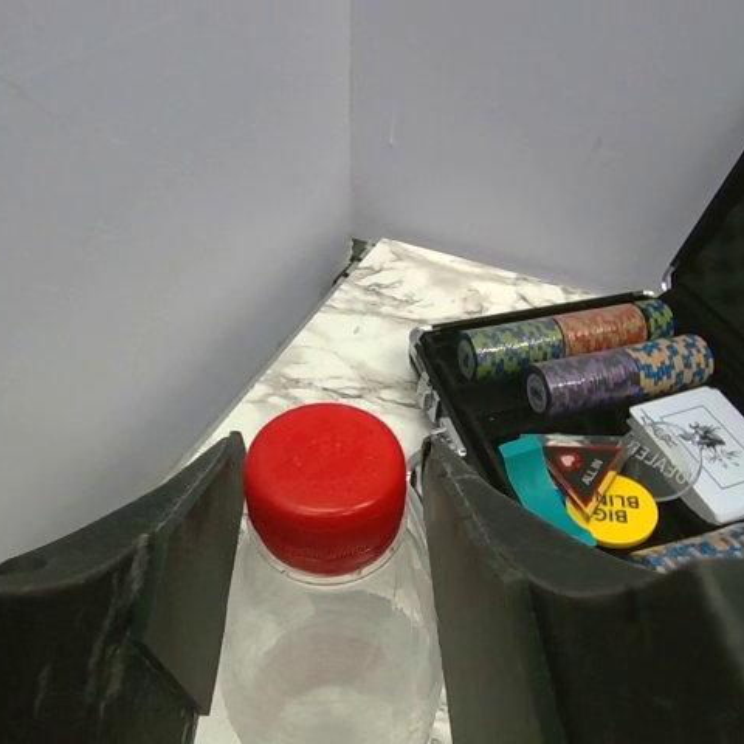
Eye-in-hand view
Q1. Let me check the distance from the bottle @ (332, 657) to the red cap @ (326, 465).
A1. 5.1 cm

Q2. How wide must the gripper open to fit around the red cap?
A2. 3.3 cm

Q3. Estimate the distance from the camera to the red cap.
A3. 13.1 cm

